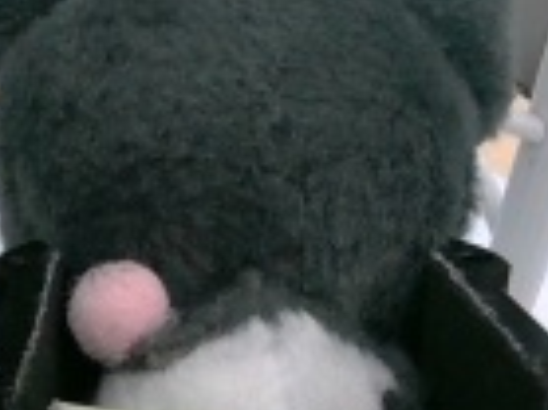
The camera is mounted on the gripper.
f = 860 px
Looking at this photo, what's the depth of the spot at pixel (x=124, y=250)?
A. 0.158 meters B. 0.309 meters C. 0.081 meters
C. 0.081 meters
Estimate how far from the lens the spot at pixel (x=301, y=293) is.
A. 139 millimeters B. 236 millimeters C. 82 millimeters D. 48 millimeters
C. 82 millimeters
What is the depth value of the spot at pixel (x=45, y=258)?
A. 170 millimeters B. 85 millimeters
B. 85 millimeters
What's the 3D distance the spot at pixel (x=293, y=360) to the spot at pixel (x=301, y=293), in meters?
0.007 meters.
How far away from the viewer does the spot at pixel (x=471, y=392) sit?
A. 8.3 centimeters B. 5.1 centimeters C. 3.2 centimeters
A. 8.3 centimeters
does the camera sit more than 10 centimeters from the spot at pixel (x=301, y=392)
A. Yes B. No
B. No
